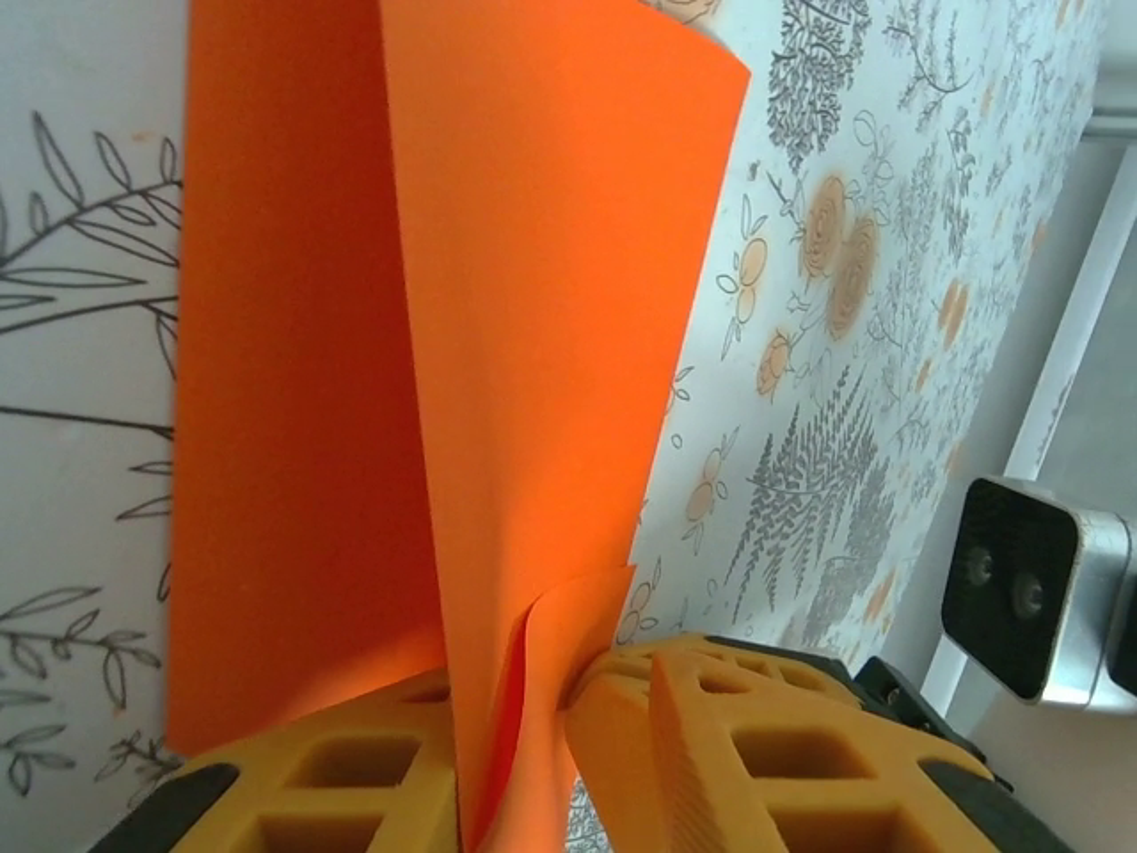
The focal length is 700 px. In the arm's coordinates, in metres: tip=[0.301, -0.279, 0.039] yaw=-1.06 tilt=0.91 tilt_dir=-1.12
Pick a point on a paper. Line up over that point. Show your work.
Paper: pixel (533, 302)
Going straight down, the gripper lands at: (476, 627)
Offset right in the picture ≈ 0.023 m
Offset up in the picture ≈ 0.043 m
Picture right, in the arm's axes = (cos(yaw), sin(yaw)) = (cos(-1.06), sin(-1.06)) = (0.489, -0.872)
Picture up, in the arm's axes = (-sin(yaw), cos(yaw)) = (0.872, 0.489)
Move = offset right · picture right + offset up · picture up = 0.023 · (0.489, -0.872) + 0.043 · (0.872, 0.489) = (0.049, 0.001) m
New position = tip + move = (0.301, -0.279) + (0.049, 0.001) = (0.350, -0.278) m
Distance to move = √(0.049² + 0.001²) = 0.049 m
Lined up before the move (within 0.02 m)? 0.049 ≥ 0.02, so no
